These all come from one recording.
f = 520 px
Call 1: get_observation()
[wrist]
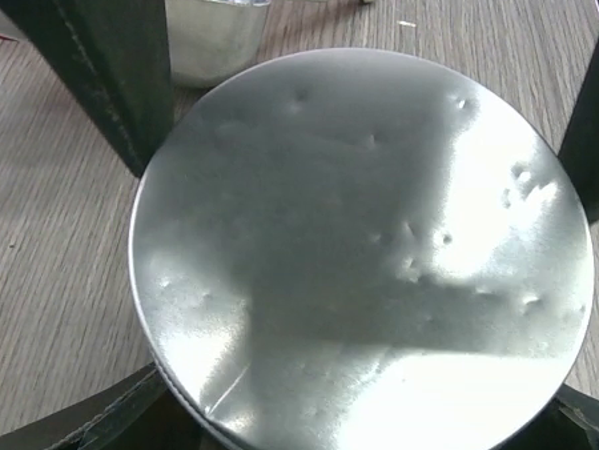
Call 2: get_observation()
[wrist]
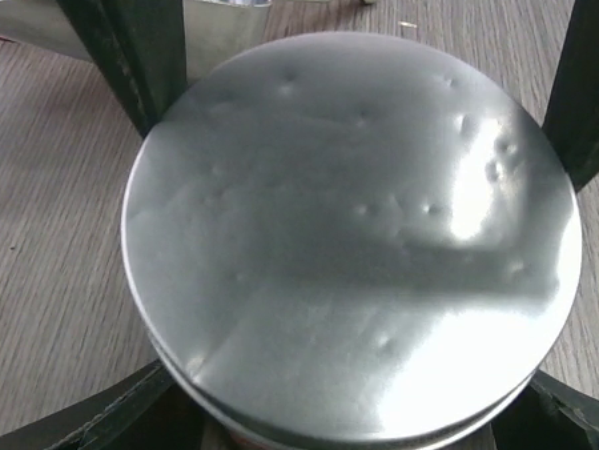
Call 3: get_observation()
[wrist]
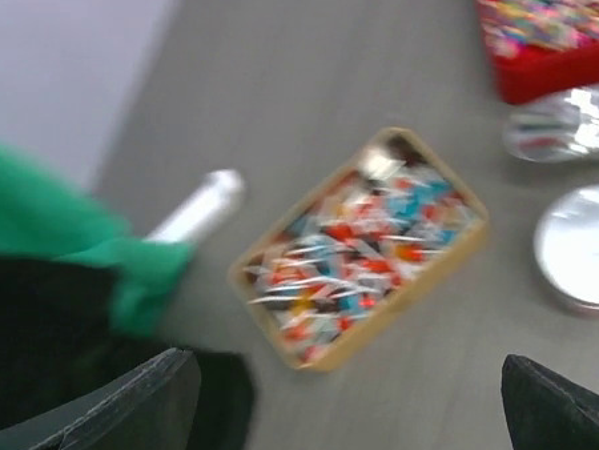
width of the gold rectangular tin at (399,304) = 13.2 centimeters.
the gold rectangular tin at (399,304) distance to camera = 42.9 centimeters.
